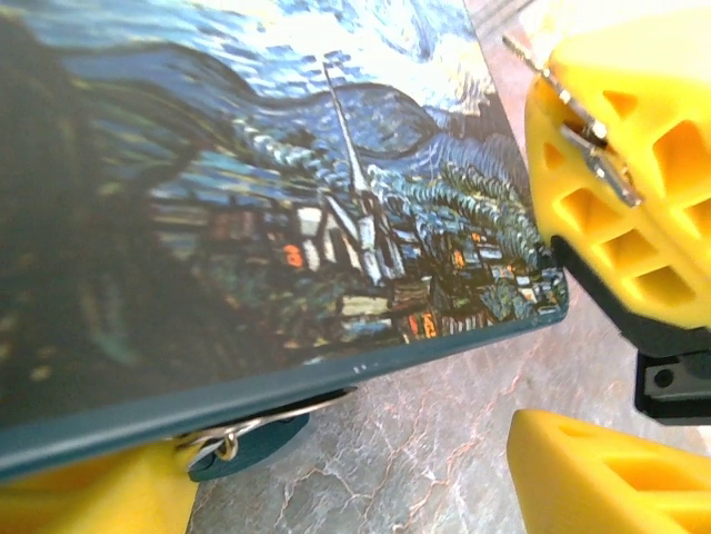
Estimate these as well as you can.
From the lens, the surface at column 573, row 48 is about 3 in away.
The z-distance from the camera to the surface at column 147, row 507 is 3 in.
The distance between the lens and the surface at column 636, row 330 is 4 in.
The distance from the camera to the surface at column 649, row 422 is 14 in.
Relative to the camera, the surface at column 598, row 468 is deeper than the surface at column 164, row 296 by 1 in.
